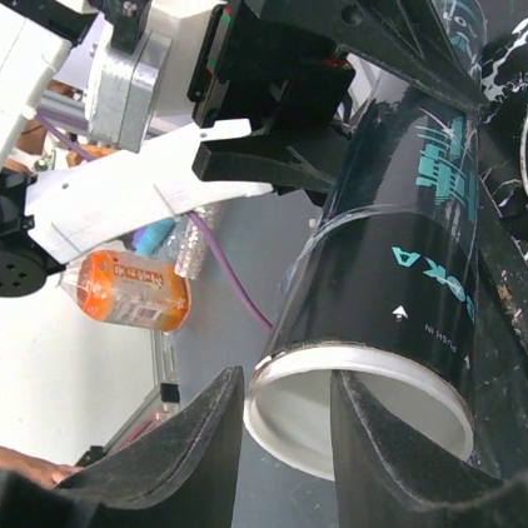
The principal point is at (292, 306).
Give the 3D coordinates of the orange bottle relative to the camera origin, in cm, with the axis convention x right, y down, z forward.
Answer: (-23.0, -2.4, 75.2)
